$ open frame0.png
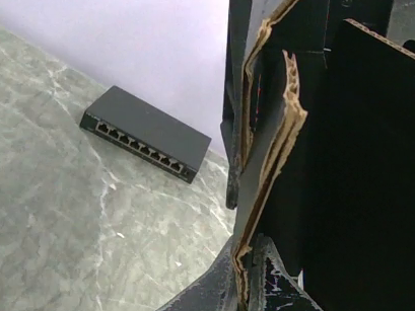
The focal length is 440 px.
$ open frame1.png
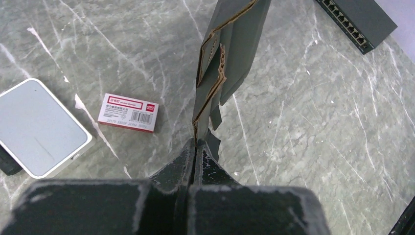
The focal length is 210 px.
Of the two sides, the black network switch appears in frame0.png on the left.
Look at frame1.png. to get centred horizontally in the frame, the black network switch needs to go left.
